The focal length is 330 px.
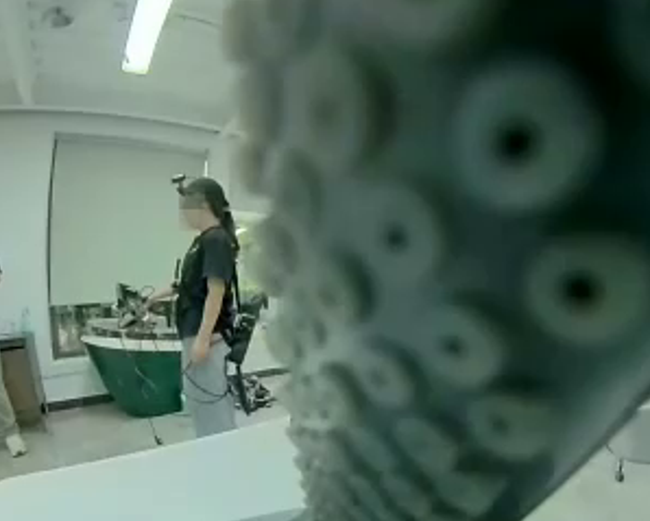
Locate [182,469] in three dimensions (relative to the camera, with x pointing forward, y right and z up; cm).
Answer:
(69.9, -38.3, -50.5)

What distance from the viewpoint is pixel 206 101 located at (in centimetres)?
319.4

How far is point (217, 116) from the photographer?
3368mm

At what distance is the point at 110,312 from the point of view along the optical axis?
2.954 metres

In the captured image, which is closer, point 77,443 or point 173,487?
point 173,487

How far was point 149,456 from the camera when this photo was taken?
29.66 inches

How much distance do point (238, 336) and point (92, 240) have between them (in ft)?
7.576

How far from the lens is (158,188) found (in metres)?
3.310

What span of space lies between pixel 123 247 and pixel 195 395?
2.267 meters

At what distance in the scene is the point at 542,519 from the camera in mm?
937

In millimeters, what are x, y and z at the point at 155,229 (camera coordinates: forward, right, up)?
(3270, -1680, 358)

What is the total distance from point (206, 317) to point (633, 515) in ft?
7.309

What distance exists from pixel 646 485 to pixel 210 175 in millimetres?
4399

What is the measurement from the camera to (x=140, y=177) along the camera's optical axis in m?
3.219

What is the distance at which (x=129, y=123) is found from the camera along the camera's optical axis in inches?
121.51

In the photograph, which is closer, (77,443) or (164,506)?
(164,506)

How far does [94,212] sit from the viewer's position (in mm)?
2952

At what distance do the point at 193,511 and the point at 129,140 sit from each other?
353.4 centimetres

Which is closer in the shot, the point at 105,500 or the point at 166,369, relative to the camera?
the point at 105,500

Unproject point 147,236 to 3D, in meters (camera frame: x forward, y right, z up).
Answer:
(3.219, -1.752, 0.297)

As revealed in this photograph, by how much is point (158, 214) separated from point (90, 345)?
1491mm
